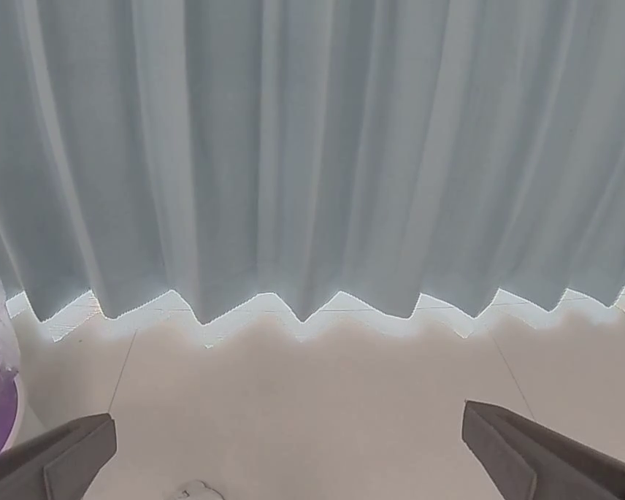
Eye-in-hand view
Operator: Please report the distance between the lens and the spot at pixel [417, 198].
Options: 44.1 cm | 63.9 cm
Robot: 63.9 cm
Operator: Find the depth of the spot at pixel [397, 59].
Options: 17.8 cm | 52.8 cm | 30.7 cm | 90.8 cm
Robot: 52.8 cm
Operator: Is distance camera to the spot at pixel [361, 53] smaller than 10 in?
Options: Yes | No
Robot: No
